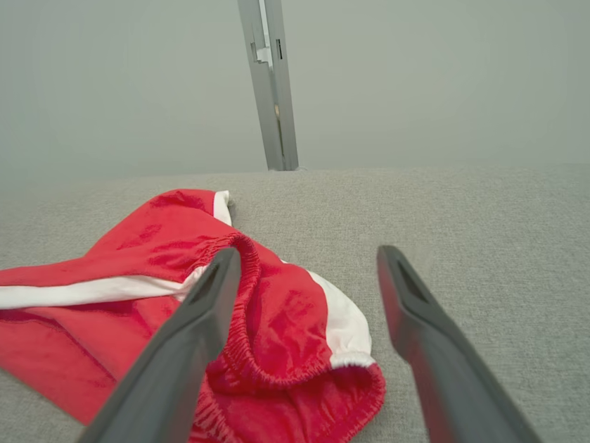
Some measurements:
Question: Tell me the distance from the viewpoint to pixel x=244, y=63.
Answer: 0.699 meters

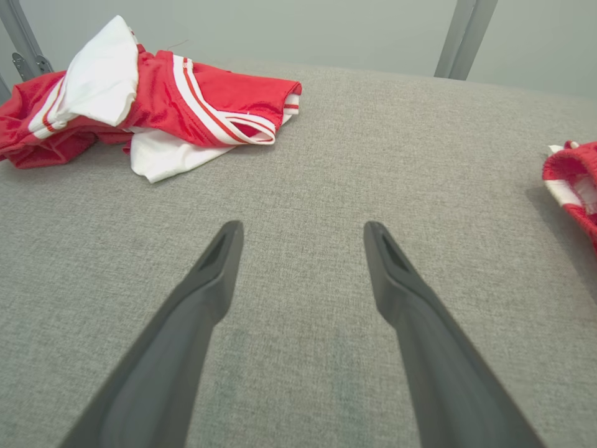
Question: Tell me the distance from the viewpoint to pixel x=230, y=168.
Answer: 0.220 meters

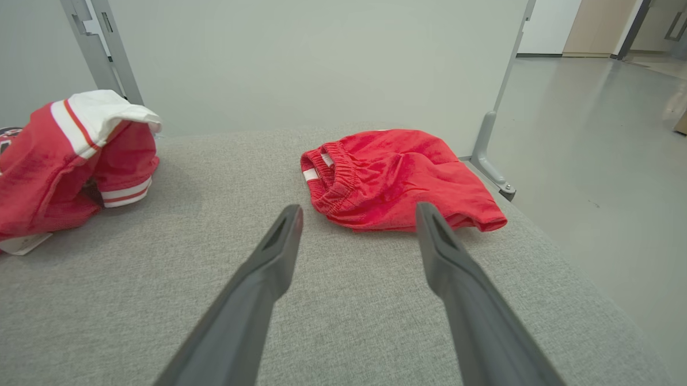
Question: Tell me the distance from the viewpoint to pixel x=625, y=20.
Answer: 2.771 meters

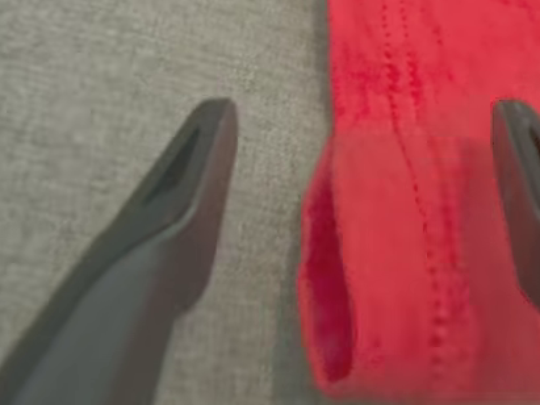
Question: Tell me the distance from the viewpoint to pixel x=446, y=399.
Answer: 0.113 meters

